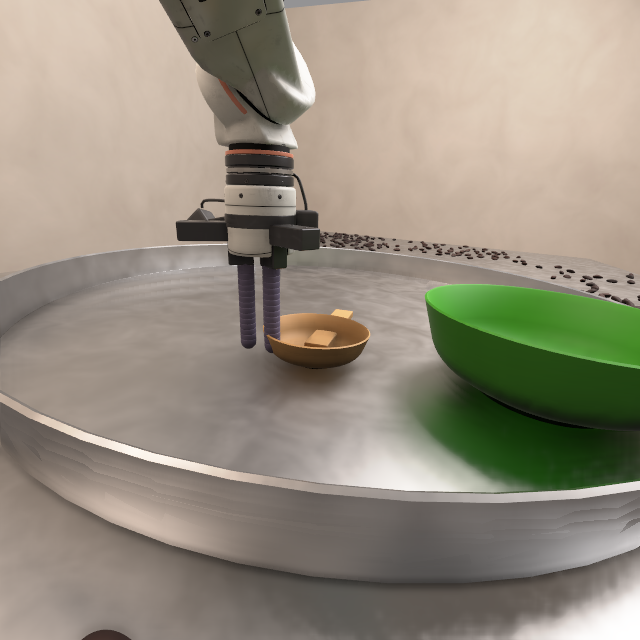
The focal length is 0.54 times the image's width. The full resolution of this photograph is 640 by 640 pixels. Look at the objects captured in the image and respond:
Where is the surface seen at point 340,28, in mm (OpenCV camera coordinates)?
(165, -2346, 2877)

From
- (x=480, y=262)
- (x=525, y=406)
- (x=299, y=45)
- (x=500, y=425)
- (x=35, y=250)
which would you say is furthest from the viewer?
(x=299, y=45)

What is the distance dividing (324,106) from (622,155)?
2264 millimetres

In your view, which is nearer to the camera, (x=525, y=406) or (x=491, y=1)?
(x=525, y=406)

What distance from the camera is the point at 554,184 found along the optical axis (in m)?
2.683

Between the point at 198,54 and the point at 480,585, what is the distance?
0.362m

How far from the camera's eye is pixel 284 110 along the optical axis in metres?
0.298

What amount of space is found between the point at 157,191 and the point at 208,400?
90.47 inches

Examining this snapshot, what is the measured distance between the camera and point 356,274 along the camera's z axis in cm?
95.5

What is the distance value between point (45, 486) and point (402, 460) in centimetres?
23.5

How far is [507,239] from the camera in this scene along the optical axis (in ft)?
9.458

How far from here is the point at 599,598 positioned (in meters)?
0.184

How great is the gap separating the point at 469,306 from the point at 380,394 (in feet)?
0.653

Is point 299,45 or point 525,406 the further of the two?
point 299,45

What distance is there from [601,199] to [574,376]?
10.353 ft

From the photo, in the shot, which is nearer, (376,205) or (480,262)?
(480,262)

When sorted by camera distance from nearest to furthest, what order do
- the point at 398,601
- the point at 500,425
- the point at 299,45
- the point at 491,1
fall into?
the point at 398,601 < the point at 500,425 < the point at 491,1 < the point at 299,45

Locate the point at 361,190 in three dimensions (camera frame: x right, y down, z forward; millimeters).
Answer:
(367, -1144, 3159)

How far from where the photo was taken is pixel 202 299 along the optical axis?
2.026 ft

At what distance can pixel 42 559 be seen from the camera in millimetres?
182

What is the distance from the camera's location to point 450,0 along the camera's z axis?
2.596 m

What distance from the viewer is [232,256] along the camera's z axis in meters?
0.352

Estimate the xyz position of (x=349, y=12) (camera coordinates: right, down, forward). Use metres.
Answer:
(0.233, -2.432, 2.827)
